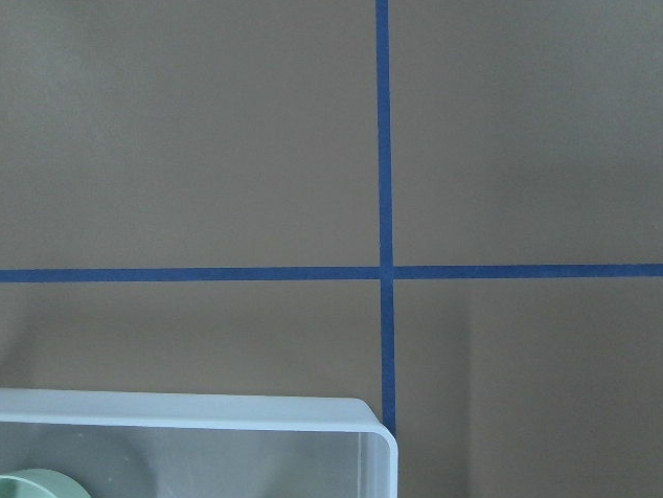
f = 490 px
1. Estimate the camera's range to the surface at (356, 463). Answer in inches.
14.2 inches
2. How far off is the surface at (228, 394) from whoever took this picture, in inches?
14.4 inches
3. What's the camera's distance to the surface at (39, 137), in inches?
15.1 inches
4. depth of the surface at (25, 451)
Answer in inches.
14.4 inches
